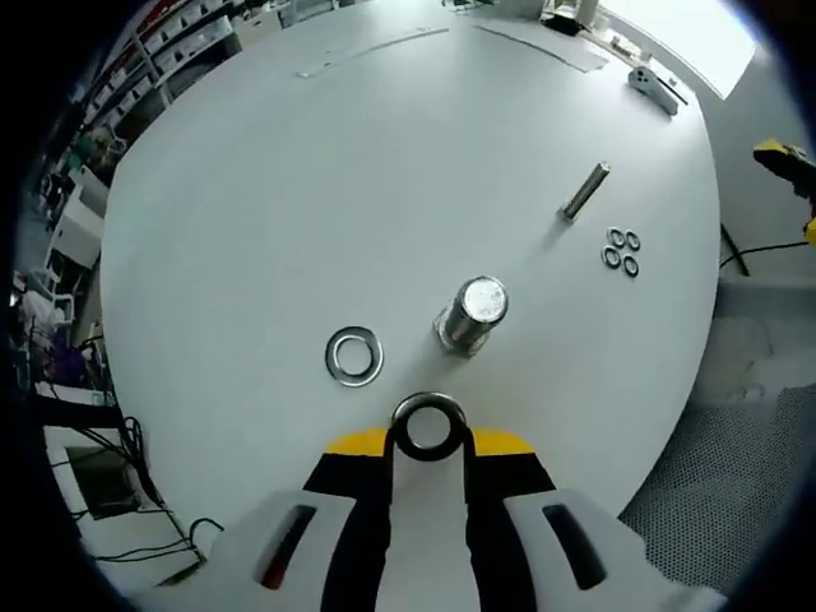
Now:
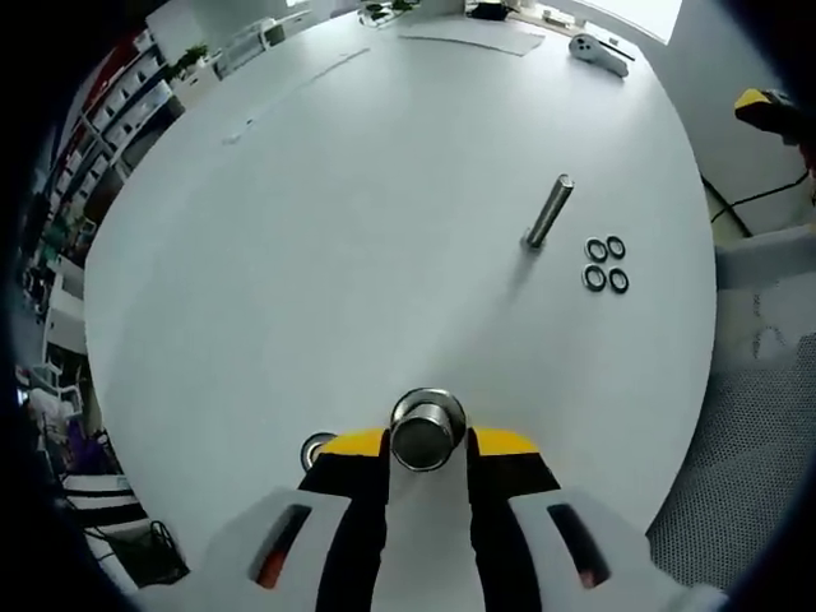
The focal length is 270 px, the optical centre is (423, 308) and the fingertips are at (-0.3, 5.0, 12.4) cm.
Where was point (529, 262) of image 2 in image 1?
[561, 230]
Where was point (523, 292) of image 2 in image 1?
[548, 257]
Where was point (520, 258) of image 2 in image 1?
[554, 225]
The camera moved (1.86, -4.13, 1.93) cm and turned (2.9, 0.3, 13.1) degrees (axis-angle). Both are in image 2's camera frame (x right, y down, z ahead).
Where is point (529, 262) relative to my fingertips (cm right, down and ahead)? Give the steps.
Same point in image 1: (561, 230)
Lens distortion: too large to triangulate
Estimated depth ≈ 16.0 cm
Right of the camera ≈ 6.7 cm
Down from the camera ≈ -3.0 cm
From the fingertips = (right, down, depth) - fingertips = (6.7, -3.0, 16.0) - (-0.3, 5.0, 12.4) = (7.0, -8.0, 3.6) cm
Would the fingertips close on that exact spot? no
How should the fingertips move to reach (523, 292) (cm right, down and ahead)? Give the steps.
Same point in image 1: (548, 257)
Lens distortion: too large to triangulate
Estimated depth ≈ 15.4 cm
Right of the camera ≈ 6.0 cm
Down from the camera ≈ -1.0 cm
From the fingertips = (right, down, depth) - fingertips = (6.0, -1.0, 15.4) - (-0.3, 5.0, 12.4) = (6.3, -6.0, 3.0) cm
Would the fingertips close on that exact spot? no
